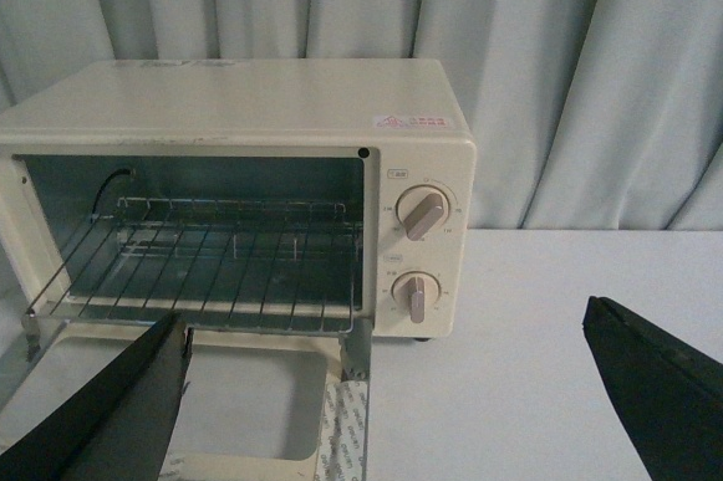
Prompt: what's the side-to-side gap from the fingers to the oven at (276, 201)
Response: left: 2.5 inches

Prompt: Suppose you drive the end effector forward by 6 inches. Would you still come up short of the oven? (yes/no)
Response: yes

